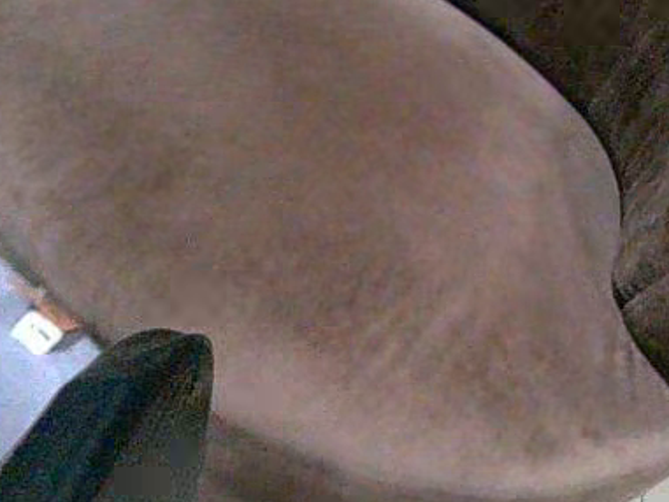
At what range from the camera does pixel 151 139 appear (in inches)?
20.00

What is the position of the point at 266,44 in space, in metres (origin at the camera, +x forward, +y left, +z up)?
(0.588, 0.054, 0.165)

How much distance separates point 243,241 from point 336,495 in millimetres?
179

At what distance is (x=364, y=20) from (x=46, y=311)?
382mm

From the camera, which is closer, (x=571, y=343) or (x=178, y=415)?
(x=178, y=415)

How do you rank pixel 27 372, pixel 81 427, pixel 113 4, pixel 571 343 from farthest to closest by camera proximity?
pixel 113 4 → pixel 571 343 → pixel 27 372 → pixel 81 427

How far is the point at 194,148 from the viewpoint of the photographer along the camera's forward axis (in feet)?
1.663

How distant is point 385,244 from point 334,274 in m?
0.044

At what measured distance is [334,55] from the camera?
0.604 metres

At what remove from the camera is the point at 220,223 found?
1.557ft

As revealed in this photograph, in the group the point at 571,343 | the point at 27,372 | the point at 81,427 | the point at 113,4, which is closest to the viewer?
the point at 81,427

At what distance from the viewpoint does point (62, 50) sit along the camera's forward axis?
552 millimetres

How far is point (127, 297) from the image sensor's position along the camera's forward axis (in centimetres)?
45.4

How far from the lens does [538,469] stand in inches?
17.73

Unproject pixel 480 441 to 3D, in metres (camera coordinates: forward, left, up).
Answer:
(0.443, -0.092, -0.121)

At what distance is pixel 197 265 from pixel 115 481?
0.397 m

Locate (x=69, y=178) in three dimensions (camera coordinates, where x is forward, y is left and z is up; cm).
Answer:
(49.4, 17.5, 4.8)

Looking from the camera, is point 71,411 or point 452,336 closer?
point 71,411

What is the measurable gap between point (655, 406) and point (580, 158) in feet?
0.786

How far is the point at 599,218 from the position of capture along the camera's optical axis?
0.586 meters

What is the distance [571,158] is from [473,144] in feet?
0.360

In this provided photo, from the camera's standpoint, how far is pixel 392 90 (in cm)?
59.2
